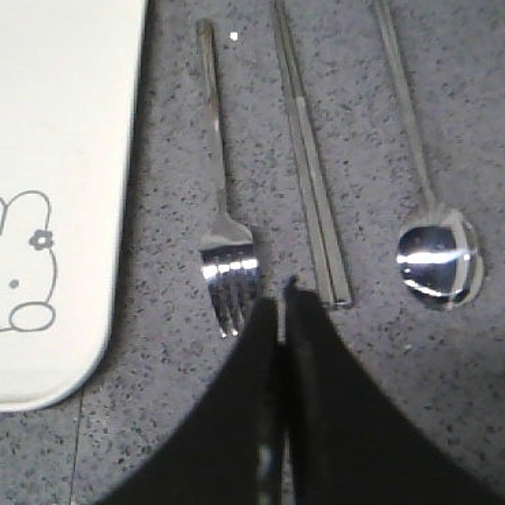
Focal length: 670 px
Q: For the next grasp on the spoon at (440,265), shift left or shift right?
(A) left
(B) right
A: B
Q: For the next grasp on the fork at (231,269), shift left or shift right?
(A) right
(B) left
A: B
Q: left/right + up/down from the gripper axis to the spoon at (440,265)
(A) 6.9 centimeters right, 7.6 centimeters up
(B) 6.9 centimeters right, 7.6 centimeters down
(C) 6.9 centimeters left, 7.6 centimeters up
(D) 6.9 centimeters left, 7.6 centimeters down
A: B
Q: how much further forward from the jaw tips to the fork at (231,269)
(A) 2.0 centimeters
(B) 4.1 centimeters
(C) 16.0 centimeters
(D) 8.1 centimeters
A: C
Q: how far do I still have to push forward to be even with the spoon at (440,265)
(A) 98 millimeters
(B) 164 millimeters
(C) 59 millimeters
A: B
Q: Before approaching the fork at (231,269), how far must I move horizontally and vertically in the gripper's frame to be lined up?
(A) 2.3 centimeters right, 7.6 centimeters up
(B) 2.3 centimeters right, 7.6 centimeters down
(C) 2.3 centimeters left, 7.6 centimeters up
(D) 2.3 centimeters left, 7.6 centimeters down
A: D
